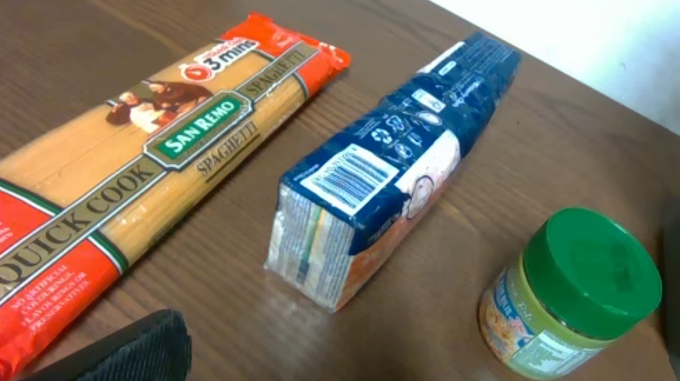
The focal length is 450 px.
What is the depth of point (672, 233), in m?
0.382
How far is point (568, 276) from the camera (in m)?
0.213
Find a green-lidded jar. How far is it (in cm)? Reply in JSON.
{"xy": [565, 300], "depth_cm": 21.5}
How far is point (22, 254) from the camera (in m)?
0.189
